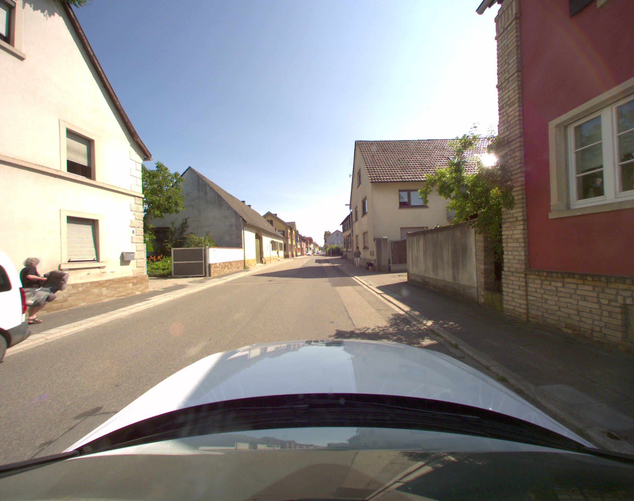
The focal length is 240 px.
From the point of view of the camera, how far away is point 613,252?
3.15 meters

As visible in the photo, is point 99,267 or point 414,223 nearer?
point 99,267

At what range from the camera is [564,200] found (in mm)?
3863

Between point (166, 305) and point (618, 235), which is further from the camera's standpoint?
point (166, 305)

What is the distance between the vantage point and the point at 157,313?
656 cm

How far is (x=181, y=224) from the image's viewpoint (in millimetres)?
21864

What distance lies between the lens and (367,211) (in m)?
17.7

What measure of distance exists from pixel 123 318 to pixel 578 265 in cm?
938

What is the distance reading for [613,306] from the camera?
3.12 metres

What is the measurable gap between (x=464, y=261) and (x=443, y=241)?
111 centimetres

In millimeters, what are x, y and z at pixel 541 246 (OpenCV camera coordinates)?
(3830, -35, 4133)

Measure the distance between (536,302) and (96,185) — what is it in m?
12.3

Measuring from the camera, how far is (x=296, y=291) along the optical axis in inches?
353

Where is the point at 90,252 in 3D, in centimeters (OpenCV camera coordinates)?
(-763, 11, 786)

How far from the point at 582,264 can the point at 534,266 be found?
0.76 m

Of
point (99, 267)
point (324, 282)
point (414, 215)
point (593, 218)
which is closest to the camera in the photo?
point (593, 218)

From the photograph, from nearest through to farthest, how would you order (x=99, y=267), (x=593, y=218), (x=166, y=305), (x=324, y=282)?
(x=593, y=218) → (x=166, y=305) → (x=99, y=267) → (x=324, y=282)

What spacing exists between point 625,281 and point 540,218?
148cm

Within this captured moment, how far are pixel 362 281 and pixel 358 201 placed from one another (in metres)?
11.5

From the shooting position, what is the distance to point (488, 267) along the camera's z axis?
5626mm

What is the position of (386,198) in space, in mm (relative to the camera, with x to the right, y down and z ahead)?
(4492, -3461, 16277)

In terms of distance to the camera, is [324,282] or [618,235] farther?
[324,282]

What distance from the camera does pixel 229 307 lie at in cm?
672
